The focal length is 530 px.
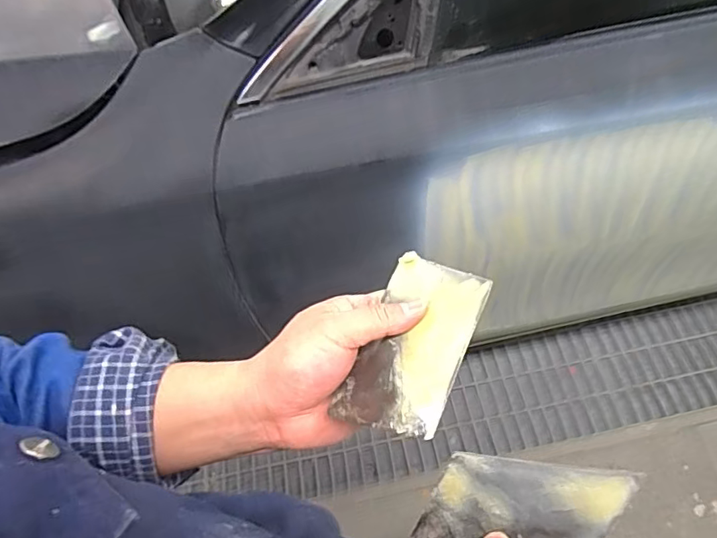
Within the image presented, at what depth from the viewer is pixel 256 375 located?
311mm

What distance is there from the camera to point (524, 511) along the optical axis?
20.9cm

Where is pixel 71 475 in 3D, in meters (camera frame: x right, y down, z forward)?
(-0.116, 0.085, 0.221)

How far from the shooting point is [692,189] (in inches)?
33.20

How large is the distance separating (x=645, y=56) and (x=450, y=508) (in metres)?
0.720

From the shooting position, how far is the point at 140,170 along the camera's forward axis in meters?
0.762

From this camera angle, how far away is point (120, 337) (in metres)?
0.379

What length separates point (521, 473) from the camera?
8.39 inches

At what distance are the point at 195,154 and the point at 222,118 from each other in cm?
6.1

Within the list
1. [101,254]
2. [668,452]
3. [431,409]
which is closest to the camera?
[431,409]

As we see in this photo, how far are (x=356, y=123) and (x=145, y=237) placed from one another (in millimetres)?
340

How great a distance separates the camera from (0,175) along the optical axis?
0.764 m

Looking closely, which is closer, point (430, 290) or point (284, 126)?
point (430, 290)

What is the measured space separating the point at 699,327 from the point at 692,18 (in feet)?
3.564

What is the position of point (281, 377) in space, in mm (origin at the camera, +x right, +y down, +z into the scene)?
(-42, 62, 298)

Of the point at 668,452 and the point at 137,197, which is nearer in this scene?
the point at 137,197

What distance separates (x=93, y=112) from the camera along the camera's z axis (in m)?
0.745

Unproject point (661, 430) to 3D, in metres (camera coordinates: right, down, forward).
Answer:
(0.807, 0.430, 1.288)

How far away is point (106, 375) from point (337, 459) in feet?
3.762

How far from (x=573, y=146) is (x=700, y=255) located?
1.558 ft

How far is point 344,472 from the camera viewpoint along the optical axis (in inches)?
54.25

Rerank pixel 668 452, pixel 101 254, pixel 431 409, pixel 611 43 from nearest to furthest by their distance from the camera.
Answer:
pixel 431 409
pixel 611 43
pixel 101 254
pixel 668 452

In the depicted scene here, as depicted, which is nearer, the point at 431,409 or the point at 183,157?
the point at 431,409
